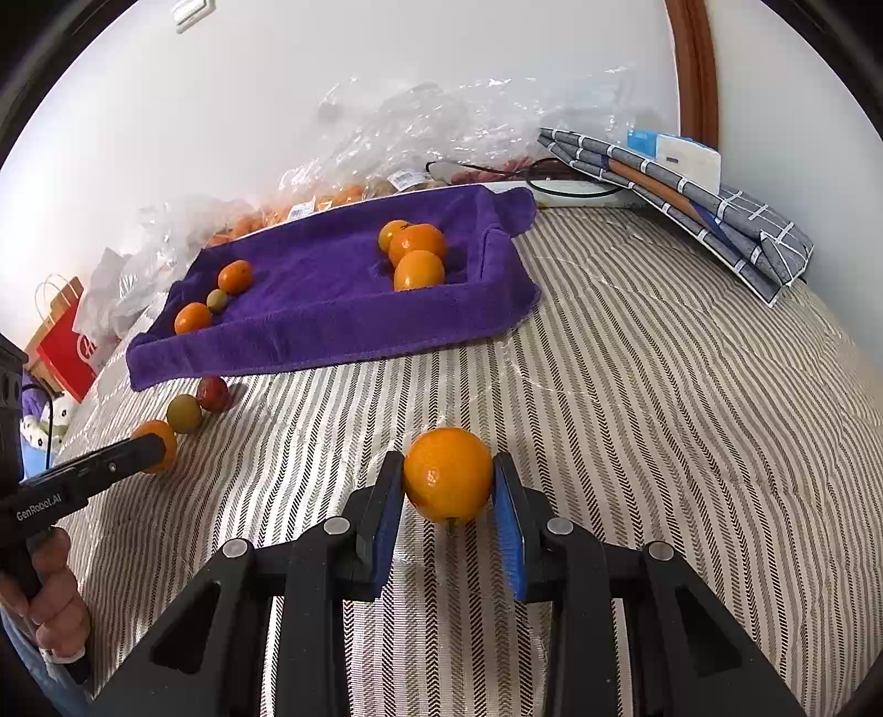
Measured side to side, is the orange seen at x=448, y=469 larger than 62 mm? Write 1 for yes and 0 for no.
0
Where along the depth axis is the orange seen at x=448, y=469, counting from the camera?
102 mm
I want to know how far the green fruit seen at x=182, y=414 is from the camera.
169 mm
